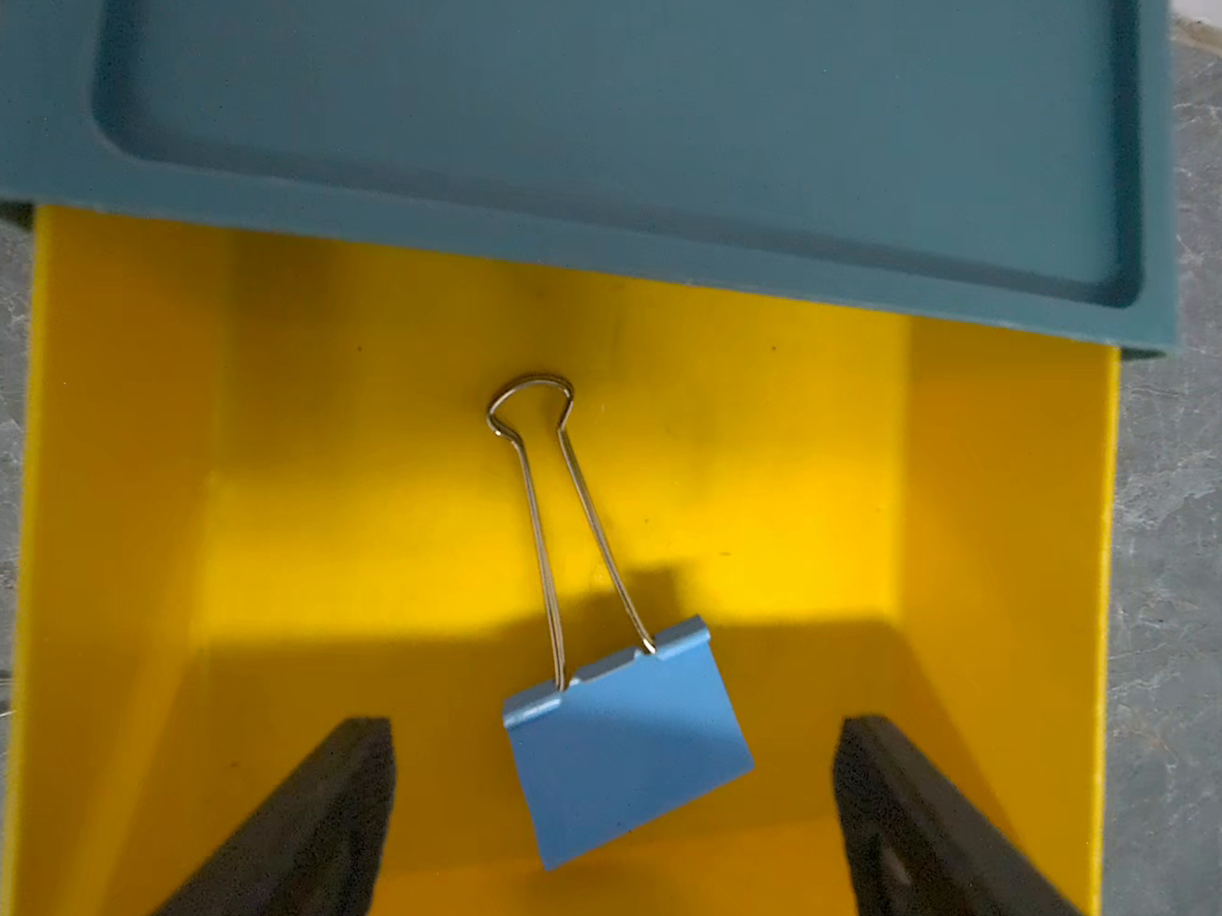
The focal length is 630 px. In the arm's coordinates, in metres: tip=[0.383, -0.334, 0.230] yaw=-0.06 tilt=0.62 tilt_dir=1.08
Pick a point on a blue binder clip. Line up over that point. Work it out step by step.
Blue binder clip: at (631, 763)
Going straight down, the gripper lands at: (539, 648)
Error right in the picture ≈ 0.018 m
Error up in the picture ≈ -0.022 m
Picture right, in the arm's axes = (cos(yaw), sin(yaw)) = (cos(-0.06), sin(-0.06)) = (0.998, -0.060)
Picture up, in the arm's axes = (-sin(yaw), cos(yaw)) = (0.060, 0.998)
Move = error right · picture right + error up · picture up = 0.018 · (0.998, -0.060) + (-0.022) · (0.060, 0.998) = (0.017, -0.023) m
Target = tip + move = (0.383, -0.334) + (0.017, -0.023) = (0.400, -0.357) m
Distance to move = √(0.017² + (-0.023)²) = 0.029 m
Lined up to begin with (within 0.02 m)? 0.029 ≥ 0.02, so no
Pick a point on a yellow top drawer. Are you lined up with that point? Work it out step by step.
Yellow top drawer: at (111, 523)
Going straight down, the gripper lands at: (539, 648)
Error right in the picture ≈ -0.074 m
Error up in the picture ≈ 0.033 m
Picture right, in the arm's axes = (cos(yaw), sin(yaw)) = (cos(-0.06), sin(-0.06)) = (0.998, -0.060)
Picture up, in the arm's axes = (-sin(yaw), cos(yaw)) = (0.060, 0.998)
Move = error right · picture right + error up · picture up = -0.074 · (0.998, -0.060) + 0.033 · (0.060, 0.998) = (-0.072, 0.037) m
Target = tip + move = (0.383, -0.334) + (-0.072, 0.037) = (0.311, -0.297) m
Distance to move = √((-0.072)² + 0.037²) = 0.081 m
Lined up (within 0.02 m)? 0.081 ≥ 0.02, so no
